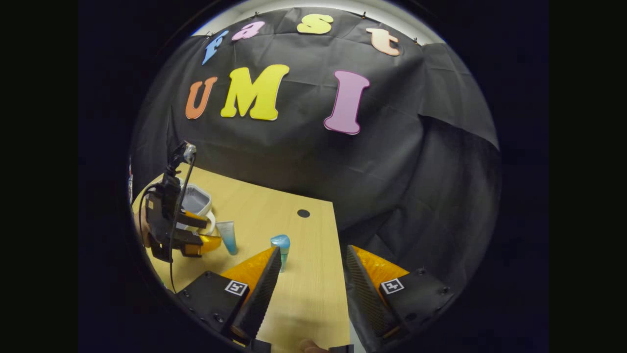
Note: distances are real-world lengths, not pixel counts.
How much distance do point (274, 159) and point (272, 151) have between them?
4.1 centimetres

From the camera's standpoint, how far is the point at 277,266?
117 millimetres

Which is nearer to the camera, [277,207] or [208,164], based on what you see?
[277,207]

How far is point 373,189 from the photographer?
746 mm

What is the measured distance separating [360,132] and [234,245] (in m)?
0.664

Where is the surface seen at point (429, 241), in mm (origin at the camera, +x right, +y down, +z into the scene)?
(569, 351, 551)

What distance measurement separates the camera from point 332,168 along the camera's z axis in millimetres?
705

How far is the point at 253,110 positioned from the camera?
59.7 centimetres

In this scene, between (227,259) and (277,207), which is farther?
(277,207)

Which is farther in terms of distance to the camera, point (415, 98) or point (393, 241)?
point (393, 241)

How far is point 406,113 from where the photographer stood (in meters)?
0.590

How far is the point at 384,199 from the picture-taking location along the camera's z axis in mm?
787

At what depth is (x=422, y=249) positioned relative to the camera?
57.6 centimetres

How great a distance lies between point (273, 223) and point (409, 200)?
2.297 feet

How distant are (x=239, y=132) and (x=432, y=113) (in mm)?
965

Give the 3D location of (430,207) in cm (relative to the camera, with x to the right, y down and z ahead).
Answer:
(57.2, 15.6, 59.4)

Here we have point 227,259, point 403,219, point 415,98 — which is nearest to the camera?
point 227,259

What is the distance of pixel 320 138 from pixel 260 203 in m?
0.411

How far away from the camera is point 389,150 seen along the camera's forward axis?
2.206 feet

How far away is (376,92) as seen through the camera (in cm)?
54.2

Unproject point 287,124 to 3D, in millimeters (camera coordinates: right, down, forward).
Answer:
(-118, -267, 613)

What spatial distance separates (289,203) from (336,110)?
0.502 m

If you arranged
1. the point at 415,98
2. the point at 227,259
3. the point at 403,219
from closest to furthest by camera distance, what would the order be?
1. the point at 227,259
2. the point at 415,98
3. the point at 403,219
